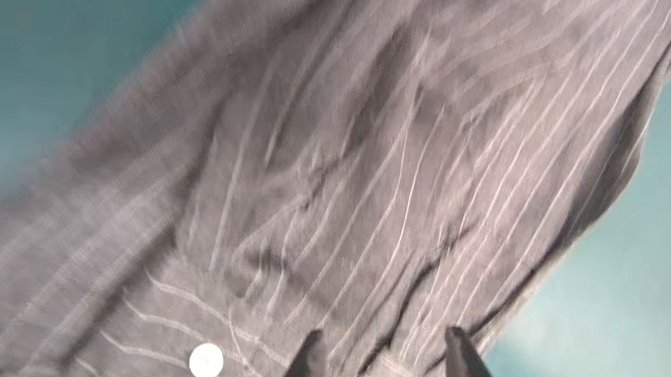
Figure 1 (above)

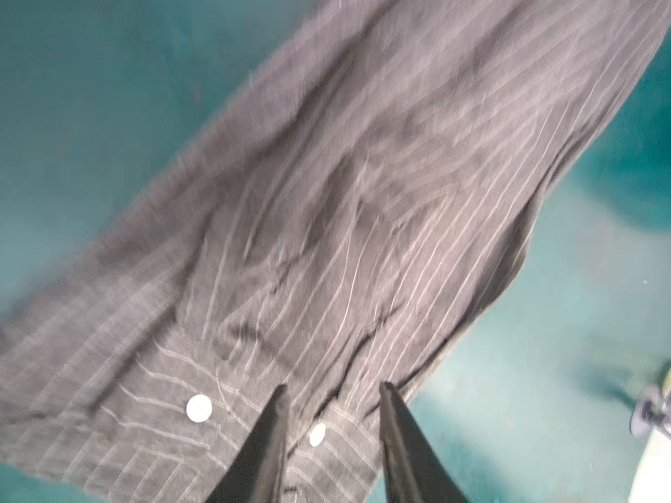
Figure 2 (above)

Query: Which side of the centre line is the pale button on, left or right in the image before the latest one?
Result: left
